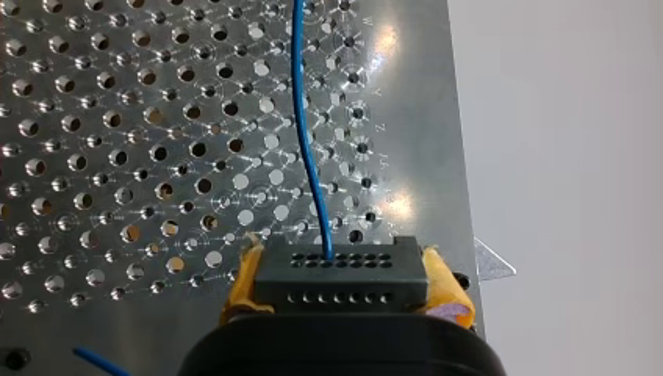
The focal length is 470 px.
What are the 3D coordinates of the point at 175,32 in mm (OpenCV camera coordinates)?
(-83, -89, 251)

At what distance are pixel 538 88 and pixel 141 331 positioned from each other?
0.278 m

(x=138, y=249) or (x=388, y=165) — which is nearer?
(x=138, y=249)

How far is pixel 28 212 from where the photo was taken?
240mm

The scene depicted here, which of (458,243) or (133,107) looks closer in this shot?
(133,107)

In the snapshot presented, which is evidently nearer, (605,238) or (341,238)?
(341,238)

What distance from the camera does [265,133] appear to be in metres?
0.260

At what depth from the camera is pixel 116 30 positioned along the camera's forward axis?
0.245 meters

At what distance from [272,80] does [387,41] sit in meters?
0.070

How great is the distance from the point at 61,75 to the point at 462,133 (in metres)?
0.225

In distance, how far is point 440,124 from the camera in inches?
10.97

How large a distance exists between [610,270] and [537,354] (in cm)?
7.6

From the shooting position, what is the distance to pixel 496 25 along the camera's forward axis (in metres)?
0.295

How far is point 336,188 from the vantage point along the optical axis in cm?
26.8

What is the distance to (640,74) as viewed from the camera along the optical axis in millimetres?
318

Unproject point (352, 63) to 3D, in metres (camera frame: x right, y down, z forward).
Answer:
(0.011, -0.078, 0.268)

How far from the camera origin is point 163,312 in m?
0.253
